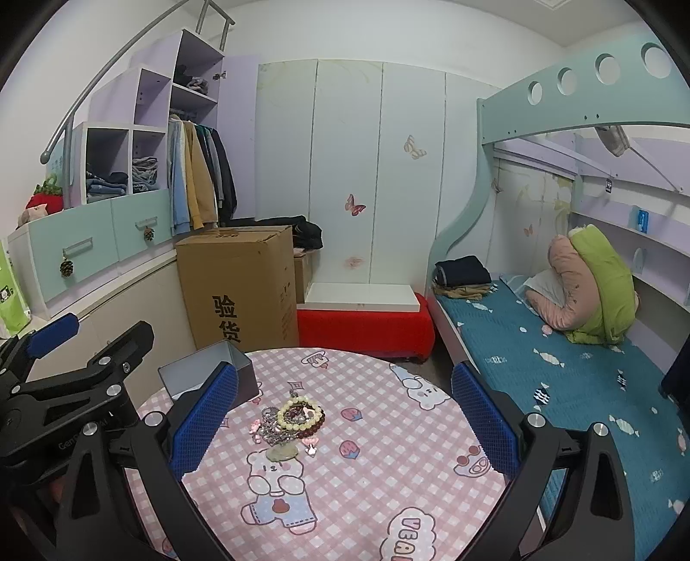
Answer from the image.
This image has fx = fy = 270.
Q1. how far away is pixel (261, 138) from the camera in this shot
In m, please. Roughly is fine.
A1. 1.4

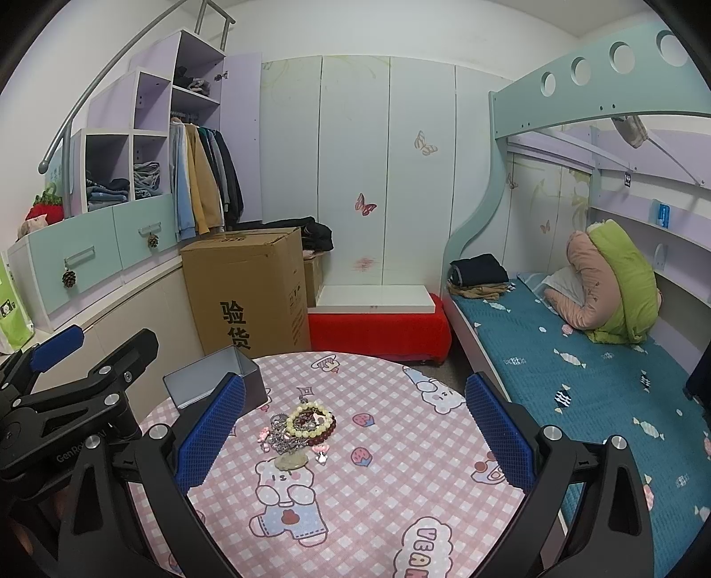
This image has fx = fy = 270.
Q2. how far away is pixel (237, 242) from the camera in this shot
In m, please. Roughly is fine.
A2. 0.9

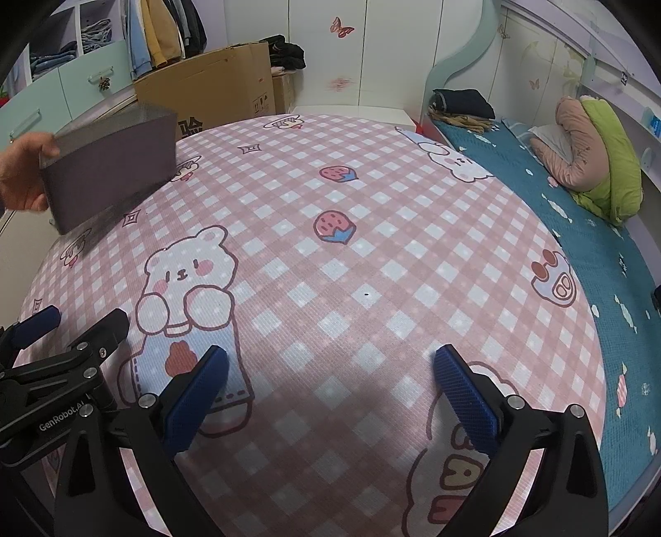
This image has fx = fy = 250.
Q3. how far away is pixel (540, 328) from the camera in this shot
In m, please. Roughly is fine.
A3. 0.1

